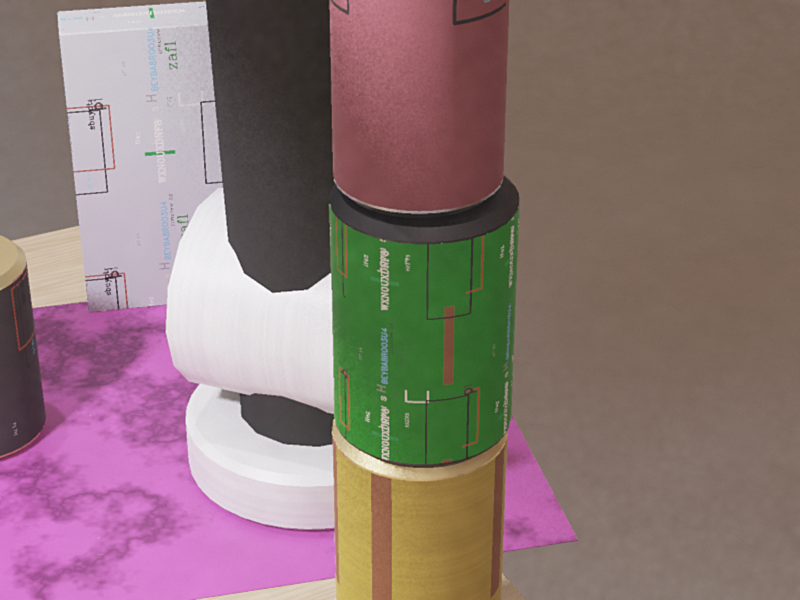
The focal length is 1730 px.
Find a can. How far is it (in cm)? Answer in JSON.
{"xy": [424, 329], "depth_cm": 65.9}
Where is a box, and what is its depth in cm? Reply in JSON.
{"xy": [138, 142], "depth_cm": 103.3}
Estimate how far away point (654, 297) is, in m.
2.46
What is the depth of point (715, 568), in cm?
193.6
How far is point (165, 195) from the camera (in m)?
1.05
